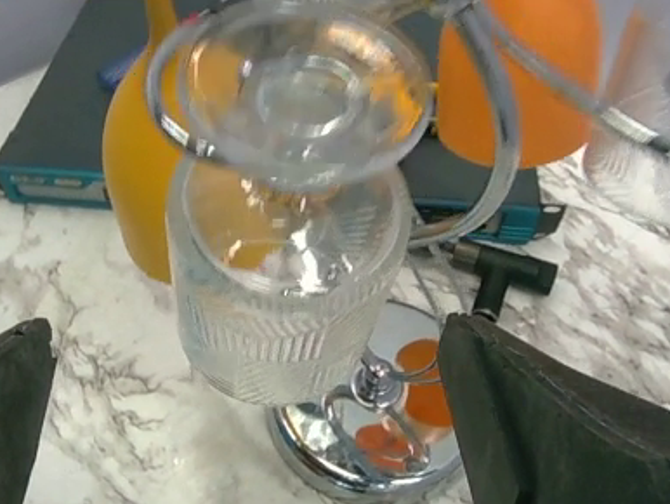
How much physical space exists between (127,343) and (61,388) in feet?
0.18

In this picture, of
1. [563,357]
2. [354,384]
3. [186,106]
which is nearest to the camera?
[186,106]

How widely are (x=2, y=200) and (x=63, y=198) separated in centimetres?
6.1

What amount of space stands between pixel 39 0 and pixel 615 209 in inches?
23.82

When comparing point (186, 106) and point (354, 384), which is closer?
point (186, 106)

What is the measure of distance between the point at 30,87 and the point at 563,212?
1.725 feet

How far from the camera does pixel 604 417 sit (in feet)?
0.30

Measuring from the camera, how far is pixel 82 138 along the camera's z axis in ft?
1.85

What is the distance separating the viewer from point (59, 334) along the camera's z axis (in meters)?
0.49

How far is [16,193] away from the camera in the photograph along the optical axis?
1.850ft

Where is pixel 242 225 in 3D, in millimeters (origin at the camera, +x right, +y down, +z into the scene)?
(-23, -7, 165)

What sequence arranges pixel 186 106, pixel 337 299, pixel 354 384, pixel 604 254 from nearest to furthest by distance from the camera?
pixel 186 106, pixel 337 299, pixel 354 384, pixel 604 254

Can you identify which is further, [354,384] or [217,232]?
[354,384]

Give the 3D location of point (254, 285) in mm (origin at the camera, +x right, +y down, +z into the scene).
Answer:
(-20, 8, 163)

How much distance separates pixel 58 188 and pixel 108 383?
0.18 m

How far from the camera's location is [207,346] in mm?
186

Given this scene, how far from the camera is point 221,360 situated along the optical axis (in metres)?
0.19

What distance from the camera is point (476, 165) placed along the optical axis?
551 mm

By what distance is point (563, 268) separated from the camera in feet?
1.80

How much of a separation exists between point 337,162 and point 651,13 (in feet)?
0.52

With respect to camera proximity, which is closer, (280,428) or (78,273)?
(280,428)

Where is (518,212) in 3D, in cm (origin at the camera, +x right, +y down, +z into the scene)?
(13.9, -3.0, 53.3)

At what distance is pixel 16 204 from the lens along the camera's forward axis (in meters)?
0.57
